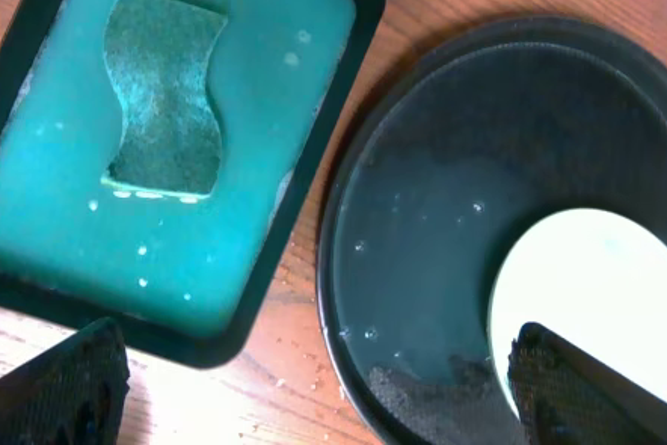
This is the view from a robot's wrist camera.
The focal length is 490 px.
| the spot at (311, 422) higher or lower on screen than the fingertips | lower |
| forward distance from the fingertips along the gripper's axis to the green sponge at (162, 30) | 22 cm |
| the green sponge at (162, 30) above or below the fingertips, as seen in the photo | above |
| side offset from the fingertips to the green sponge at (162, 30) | left: 9 cm |
